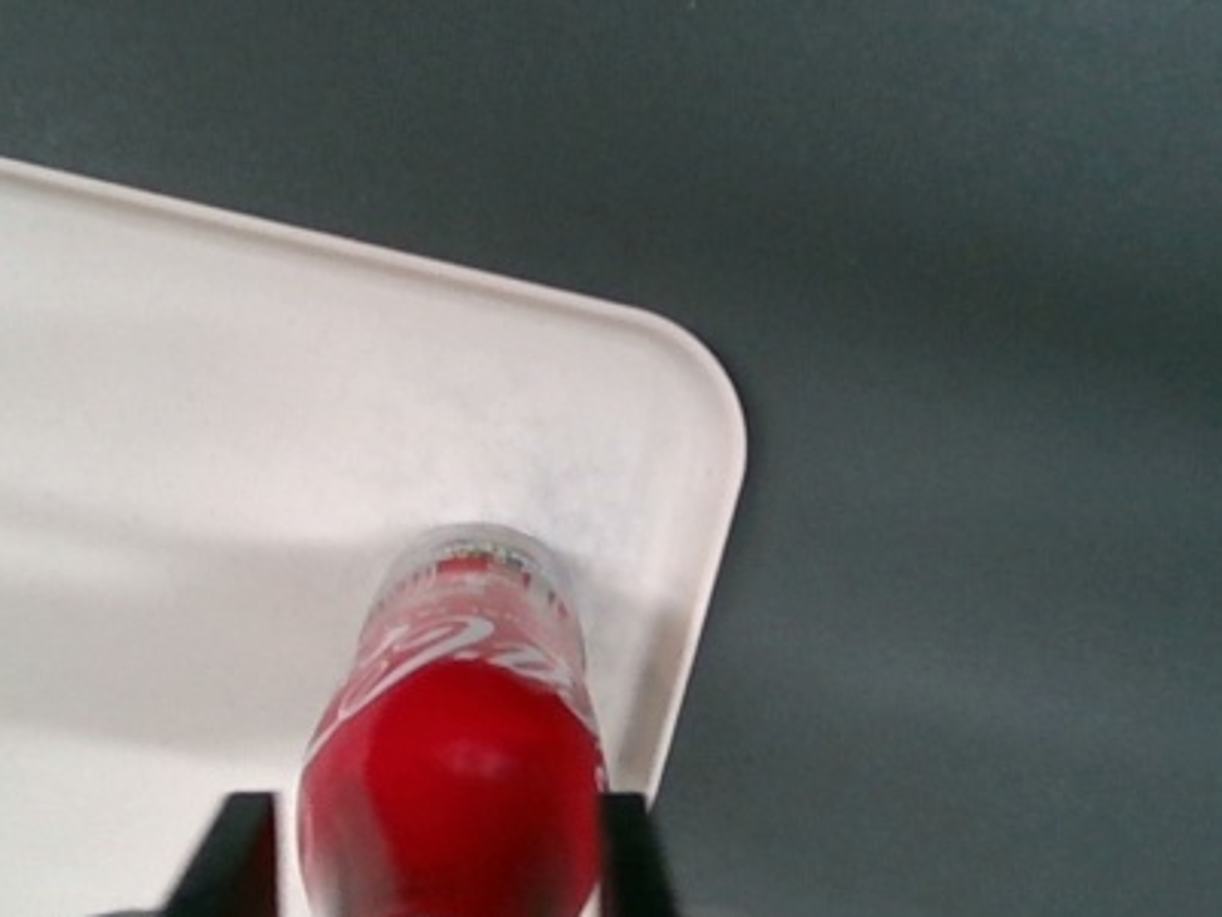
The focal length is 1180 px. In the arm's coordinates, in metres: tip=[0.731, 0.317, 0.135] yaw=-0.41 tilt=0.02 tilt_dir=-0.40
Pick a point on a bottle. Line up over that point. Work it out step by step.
Bottle: at (455, 778)
Going straight down, the gripper lands at: (419, 855)
Offset right in the picture ≈ 0.005 m
Offset up in the picture ≈ 0.004 m
Picture right, in the arm's axes = (cos(yaw), sin(yaw)) = (cos(-0.41), sin(-0.41)) = (0.917, -0.399)
Picture up, in the arm's axes = (-sin(yaw), cos(yaw)) = (0.399, 0.917)
Move = offset right × picture right + offset up × picture up = 0.005 × (0.917, -0.399) + 0.004 × (0.399, 0.917) = (0.006, 0.002) m
New position = tip + move = (0.731, 0.317) + (0.006, 0.002) = (0.737, 0.319) m
Distance to move = √(0.006² + 0.002²) = 0.006 m
Lined up before moving (within 0.02 m)? 0.006 < 0.02, so yes
